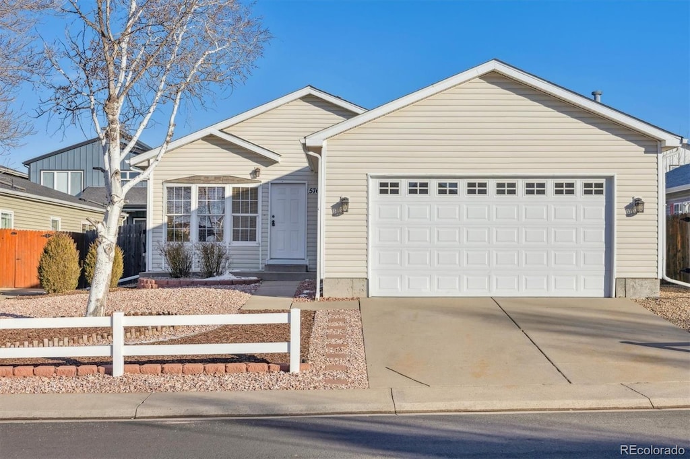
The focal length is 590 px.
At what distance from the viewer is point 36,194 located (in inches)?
835

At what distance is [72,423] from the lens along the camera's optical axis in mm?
6211

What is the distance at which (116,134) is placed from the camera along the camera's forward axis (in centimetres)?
1043

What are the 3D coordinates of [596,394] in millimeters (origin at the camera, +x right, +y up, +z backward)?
(2877, -1883, -6797)

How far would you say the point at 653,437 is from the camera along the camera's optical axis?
18.0ft

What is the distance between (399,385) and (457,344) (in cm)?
200

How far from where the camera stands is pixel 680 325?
33.0ft

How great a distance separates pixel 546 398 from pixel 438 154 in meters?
6.82

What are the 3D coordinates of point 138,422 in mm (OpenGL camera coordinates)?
(-2155, -2021, -6203)

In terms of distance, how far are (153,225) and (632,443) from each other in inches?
561

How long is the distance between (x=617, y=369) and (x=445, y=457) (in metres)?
3.80

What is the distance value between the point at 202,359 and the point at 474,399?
3.83m

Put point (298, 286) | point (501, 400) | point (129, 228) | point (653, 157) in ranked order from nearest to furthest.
point (501, 400), point (653, 157), point (298, 286), point (129, 228)

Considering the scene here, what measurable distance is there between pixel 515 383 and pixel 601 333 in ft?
9.92

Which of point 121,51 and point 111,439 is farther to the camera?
point 121,51

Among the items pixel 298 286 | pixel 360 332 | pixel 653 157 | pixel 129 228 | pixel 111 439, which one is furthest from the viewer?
pixel 129 228

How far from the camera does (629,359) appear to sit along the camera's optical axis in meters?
8.13

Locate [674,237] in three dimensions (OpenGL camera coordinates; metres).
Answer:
(8.45, -0.22, -15.23)

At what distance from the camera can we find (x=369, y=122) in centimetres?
1255

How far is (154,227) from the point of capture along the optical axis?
55.6 ft

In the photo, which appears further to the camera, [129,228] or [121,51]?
[129,228]

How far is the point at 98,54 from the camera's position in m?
10.6

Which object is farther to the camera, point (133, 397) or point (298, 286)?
point (298, 286)
